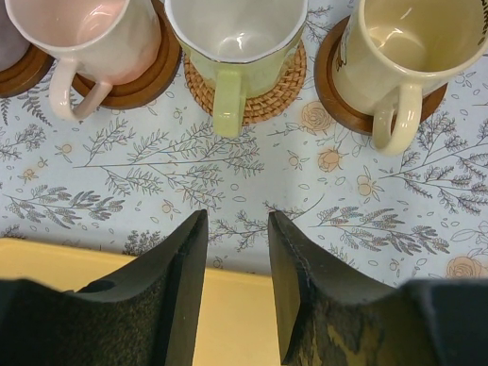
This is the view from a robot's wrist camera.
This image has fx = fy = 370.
real distance the coaster at (347,117) to the green handle at (230,91):
13.1 cm.
the green handle at (230,91) - width:
1.8 cm.
the white cup at (77,0) z-depth:
30.1 cm.
farther of the coaster at (347,117) and the green handle at (230,91):
The coaster.
the green handle at (230,91) size along longest axis:
3.8 cm.
